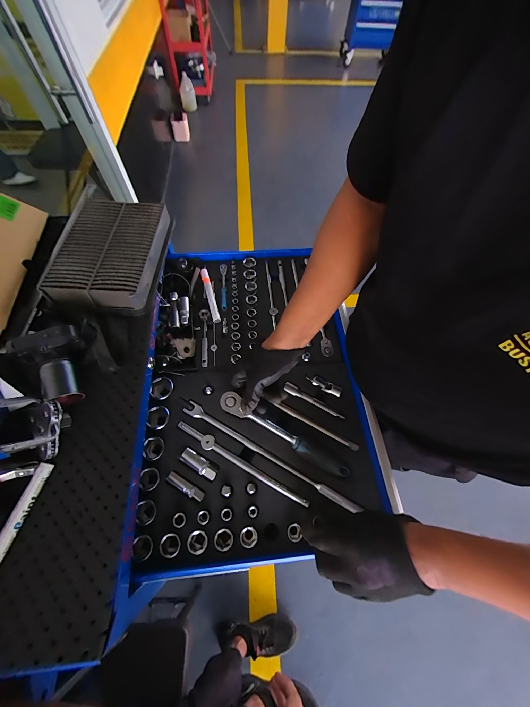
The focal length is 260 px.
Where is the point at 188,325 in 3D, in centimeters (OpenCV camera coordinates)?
(-15.9, -5.9, 53.0)

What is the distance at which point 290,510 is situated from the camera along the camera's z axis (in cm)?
38.6

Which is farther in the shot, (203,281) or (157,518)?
(203,281)

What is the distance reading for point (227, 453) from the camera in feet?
1.379

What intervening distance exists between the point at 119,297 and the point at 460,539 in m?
0.550

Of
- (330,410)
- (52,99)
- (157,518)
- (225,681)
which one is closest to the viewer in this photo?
(157,518)

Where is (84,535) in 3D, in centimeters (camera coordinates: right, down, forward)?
(-21.1, 21.2, 29.8)

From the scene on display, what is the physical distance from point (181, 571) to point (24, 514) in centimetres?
20.4

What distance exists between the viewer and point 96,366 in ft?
1.287

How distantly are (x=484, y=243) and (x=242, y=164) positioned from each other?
7.369 feet

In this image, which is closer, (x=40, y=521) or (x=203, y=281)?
(x=40, y=521)

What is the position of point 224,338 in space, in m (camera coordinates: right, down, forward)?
(-0.083, -0.031, 0.517)

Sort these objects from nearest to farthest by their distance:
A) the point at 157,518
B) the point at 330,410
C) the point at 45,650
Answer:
1. the point at 45,650
2. the point at 157,518
3. the point at 330,410

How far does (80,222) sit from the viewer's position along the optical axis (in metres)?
0.468

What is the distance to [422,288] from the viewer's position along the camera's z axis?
226 mm

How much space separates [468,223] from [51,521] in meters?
0.509

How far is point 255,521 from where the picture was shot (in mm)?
375

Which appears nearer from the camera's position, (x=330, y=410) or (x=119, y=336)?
(x=119, y=336)

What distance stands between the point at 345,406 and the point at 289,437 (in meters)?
0.121

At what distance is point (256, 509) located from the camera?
378mm

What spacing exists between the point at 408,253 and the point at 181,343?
0.396 m

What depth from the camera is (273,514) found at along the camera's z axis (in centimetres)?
38.2

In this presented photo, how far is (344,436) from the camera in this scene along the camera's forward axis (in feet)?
1.452
